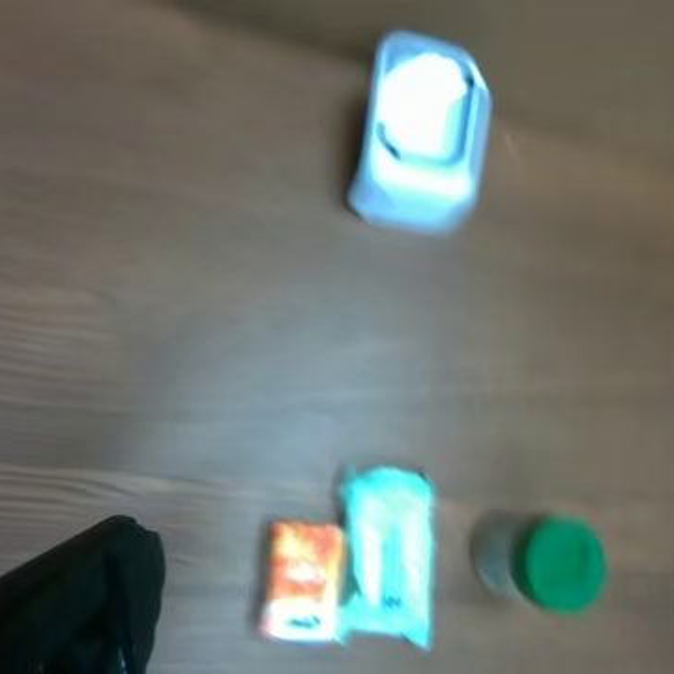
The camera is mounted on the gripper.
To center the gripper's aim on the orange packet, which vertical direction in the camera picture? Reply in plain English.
Judging by the wrist camera, the tool tip reaches alignment with the orange packet by moving down.
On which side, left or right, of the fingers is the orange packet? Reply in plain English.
To grasp the orange packet, the jaws have to slide left.
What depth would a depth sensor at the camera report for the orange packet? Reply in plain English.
Along the camera's viewing axis, the orange packet is 40.7 centimeters out.
